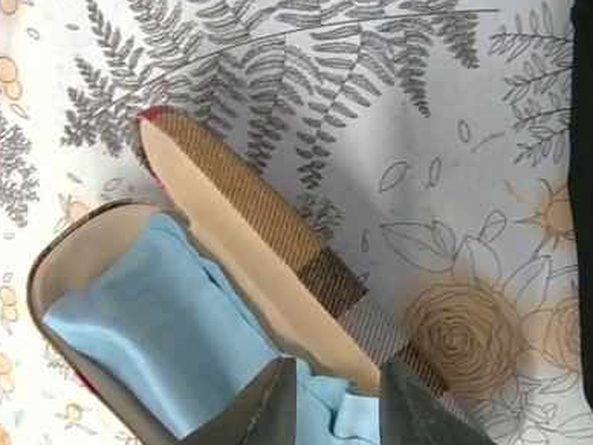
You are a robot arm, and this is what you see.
Give me the direct distance from pixel column 353, row 318 to pixel column 239, row 124. I need it in cm. A rough figure will do. Just the number.
Answer:
9
How far away from the viewer does pixel column 239, row 124 sit? I need it in cm. A rough figure will do. Just the number.
Answer:
23
Between pixel column 346, row 308 and pixel column 431, row 69, which is further from where the shot was taken?
Answer:
pixel column 431, row 69
Pixel column 346, row 308 and pixel column 549, row 332: distance? I need it in cm. A rough figure will do. Just the number.
Answer:
7
i need the depth for pixel column 573, row 81
I need it in cm. A rough figure will do. Just the number.
Answer:
17
In terms of distance from the camera, by what margin does pixel column 188, row 103 exceed pixel column 353, row 318? I need it in cm. A rough figure will do. Just the number.
Answer:
7
Estimate the distance between the camera and pixel column 549, row 332. I need it in cm. A rough figure will do. Just the number.
Answer:
20
